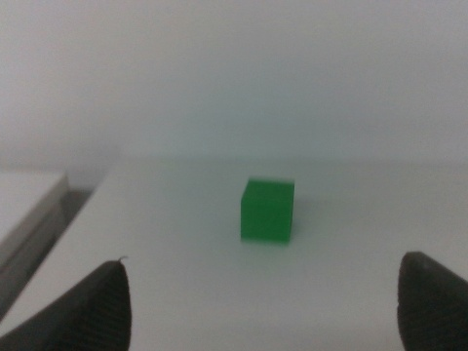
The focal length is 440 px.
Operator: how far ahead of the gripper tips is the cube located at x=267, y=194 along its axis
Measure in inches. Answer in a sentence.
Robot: Projected onto the approach axis, the distance from the fingertips to the cube located at x=267, y=194 comes to 12.3 inches.
